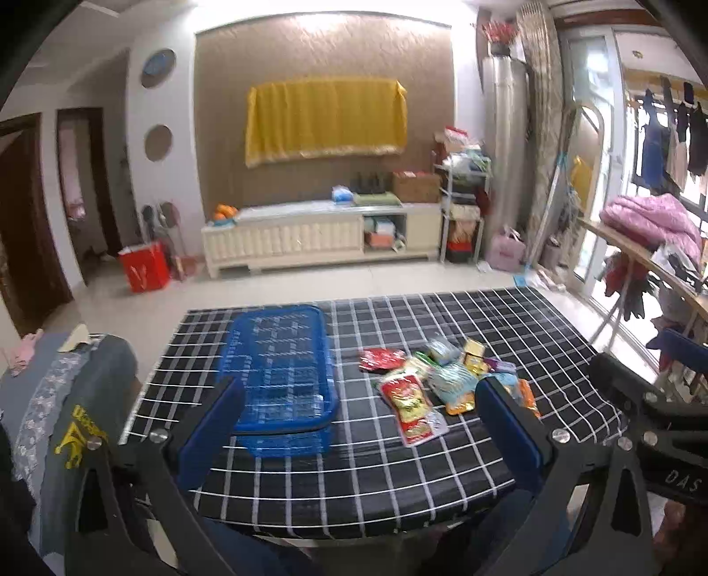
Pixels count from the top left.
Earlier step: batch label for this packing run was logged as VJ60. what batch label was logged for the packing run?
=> VJ60
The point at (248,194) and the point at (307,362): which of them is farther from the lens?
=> The point at (248,194) is further away.
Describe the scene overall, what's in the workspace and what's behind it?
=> A table with a black and white grid cover holds an empty blue plastic basket on the left and a loose pile of colorful packaged items on the right. Behind it is a living area with a long low white cabinet, a wall panel with a yellow cloth hung over it, and a tall silver cylindrical unit. Clothes hang near the glass door on the right, and dark gripper arms frame the bottom of the view.
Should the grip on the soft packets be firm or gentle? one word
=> Gentle
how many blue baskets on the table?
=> just one
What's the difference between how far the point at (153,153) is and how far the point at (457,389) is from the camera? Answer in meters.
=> Depth difference is 1.07 m.
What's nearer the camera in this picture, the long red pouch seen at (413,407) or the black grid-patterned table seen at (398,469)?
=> The black grid-patterned table, it seems.
